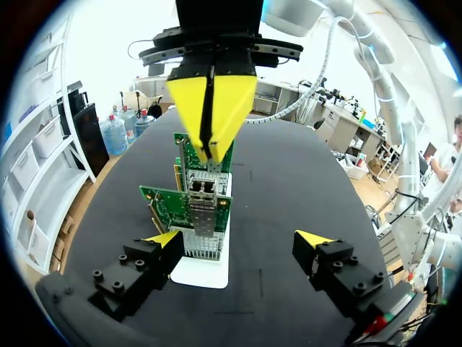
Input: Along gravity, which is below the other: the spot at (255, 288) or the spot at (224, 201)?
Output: spot at (255, 288)
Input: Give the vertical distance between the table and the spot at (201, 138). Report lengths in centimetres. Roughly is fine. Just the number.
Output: 18
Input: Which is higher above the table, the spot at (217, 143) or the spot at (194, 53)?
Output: spot at (194, 53)
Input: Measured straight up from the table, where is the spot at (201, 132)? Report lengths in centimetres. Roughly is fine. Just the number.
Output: 18
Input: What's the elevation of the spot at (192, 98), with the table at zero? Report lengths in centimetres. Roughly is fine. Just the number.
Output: 20
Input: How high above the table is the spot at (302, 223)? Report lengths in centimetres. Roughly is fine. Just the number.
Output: 0
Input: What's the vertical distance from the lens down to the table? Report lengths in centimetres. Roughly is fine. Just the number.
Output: 23
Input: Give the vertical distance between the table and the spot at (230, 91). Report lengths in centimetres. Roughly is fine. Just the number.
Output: 20
